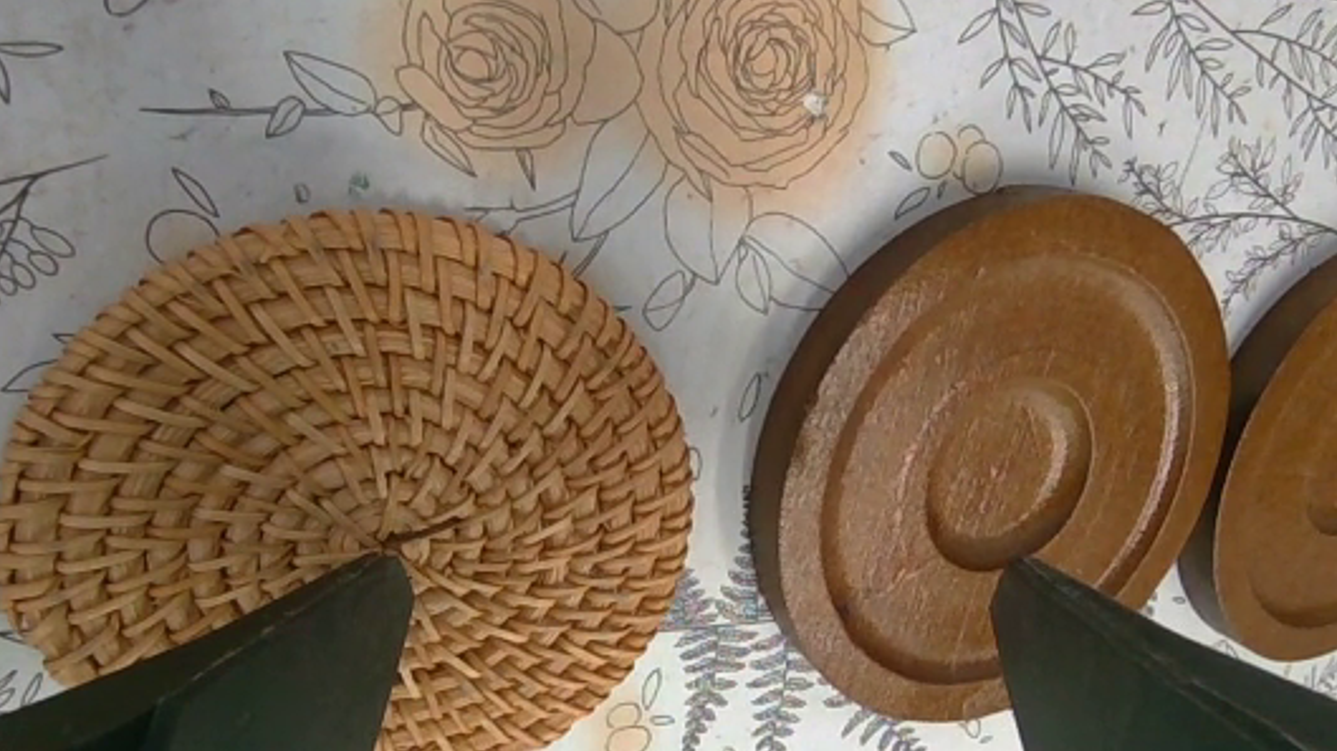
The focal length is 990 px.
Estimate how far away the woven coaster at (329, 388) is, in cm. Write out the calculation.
Real size ≈ 9.7 cm
Edges: (54, 366), (660, 614)
Size in pixels = √((660 − 54)² + (614 − 366)²) = 655 px
Distance from the camera = focal length × real size ÷ size in pixels = 990 × 9.7 ÷ 655 = 14.7 cm
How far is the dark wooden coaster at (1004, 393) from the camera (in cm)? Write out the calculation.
Real size ≈ 10.6 cm
Edges: (774, 606), (1203, 280)
Size in pixels = √((1203 − 774)² + (606 − 280)²) = 539 px
Distance from the camera = focal length × real size ÷ size in pixels = 990 × 10.6 ÷ 539 = 19.5 cm
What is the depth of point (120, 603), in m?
0.134
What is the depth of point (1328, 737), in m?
0.080
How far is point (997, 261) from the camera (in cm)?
17.0
